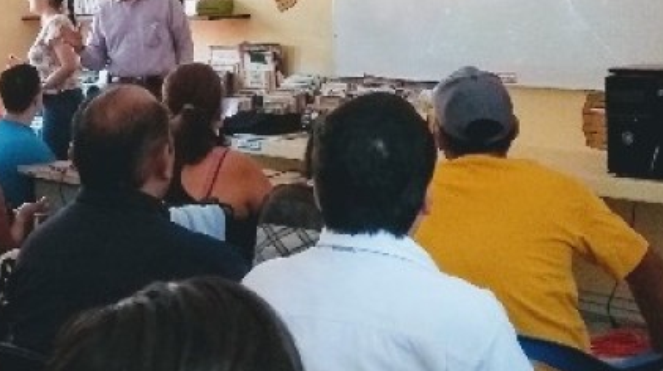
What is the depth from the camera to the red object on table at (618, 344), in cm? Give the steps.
Opposite edges: (590, 348), (650, 340)
Physical span across the view ~ 13.6 cm
Span in pixels = sqrt((650 - 590)**2 + (348 - 340)**2) = 61 px
Focal length ~ 1170 px
Depth = focal length * physical span / span in pixels = 1170 * 13.6 / 61 = 260.9 cm
